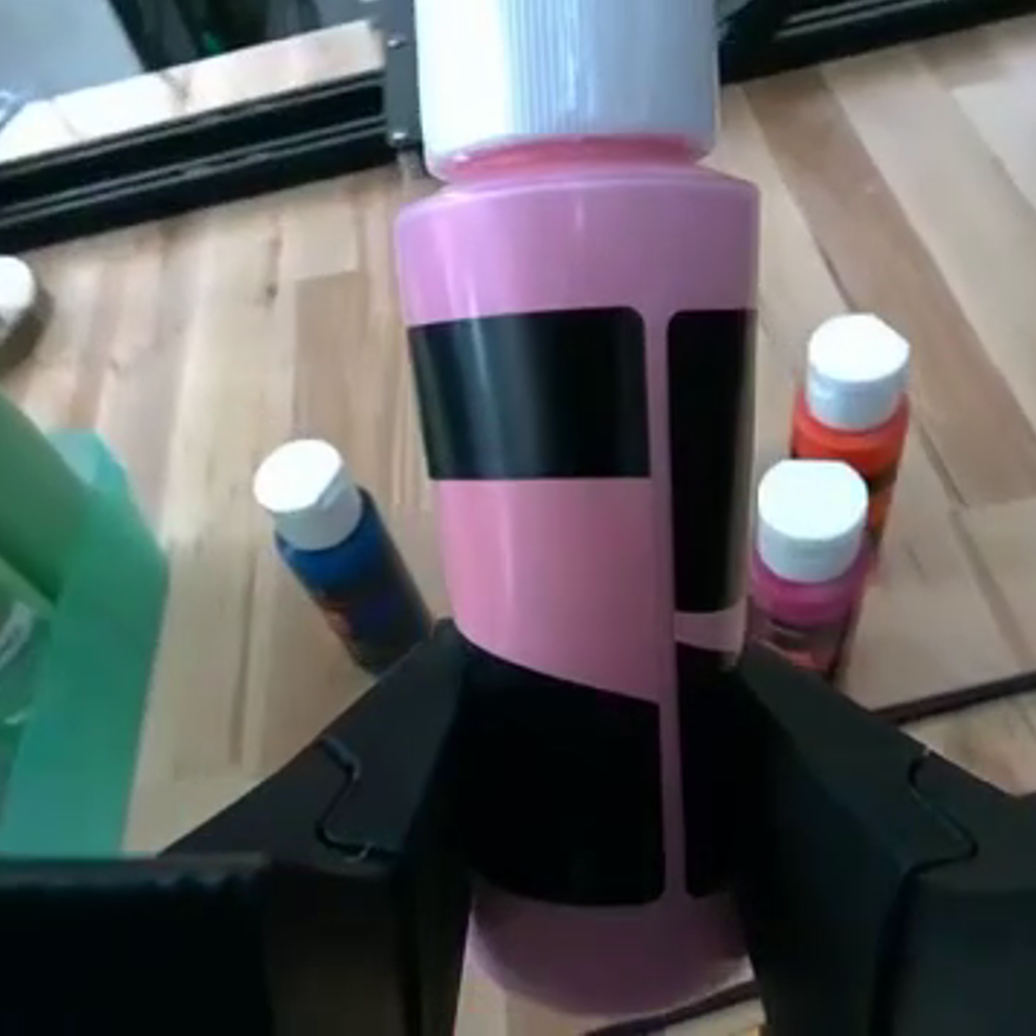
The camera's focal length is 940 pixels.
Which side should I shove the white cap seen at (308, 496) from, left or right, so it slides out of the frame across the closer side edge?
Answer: Right.
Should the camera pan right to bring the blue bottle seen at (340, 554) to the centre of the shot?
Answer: No.
